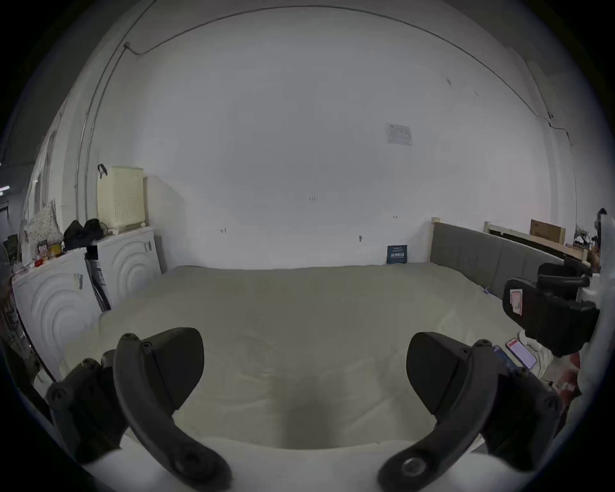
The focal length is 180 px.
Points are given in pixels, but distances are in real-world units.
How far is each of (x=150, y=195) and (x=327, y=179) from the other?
145.9cm

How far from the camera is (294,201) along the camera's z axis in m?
1.180

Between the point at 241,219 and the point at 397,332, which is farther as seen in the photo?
the point at 241,219

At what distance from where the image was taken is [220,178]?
1.122 metres

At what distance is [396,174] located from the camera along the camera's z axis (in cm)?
114.7

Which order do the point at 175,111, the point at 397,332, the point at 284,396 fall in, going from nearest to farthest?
1. the point at 284,396
2. the point at 397,332
3. the point at 175,111

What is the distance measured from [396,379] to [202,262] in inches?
55.50

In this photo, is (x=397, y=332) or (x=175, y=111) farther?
(x=175, y=111)

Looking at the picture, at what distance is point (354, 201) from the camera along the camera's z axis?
1.190m

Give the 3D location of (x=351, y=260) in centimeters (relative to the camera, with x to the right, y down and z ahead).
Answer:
(31.7, 10.0, 128.6)

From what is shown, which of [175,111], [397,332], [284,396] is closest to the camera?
[284,396]

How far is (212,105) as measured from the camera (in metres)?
0.975

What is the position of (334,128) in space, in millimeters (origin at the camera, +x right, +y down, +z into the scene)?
(183, -805, 1062)

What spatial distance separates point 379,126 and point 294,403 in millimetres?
1533

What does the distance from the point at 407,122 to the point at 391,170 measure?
459 mm

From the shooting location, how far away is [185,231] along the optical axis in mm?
1203

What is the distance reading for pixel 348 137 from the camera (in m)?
1.080

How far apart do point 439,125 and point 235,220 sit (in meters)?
1.820

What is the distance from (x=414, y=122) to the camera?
103.9cm

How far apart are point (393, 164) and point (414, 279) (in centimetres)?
80.5

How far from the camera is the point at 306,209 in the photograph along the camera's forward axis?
1195 millimetres

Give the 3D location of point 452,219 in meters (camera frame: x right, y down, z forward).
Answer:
(1.236, -0.233, 1.226)
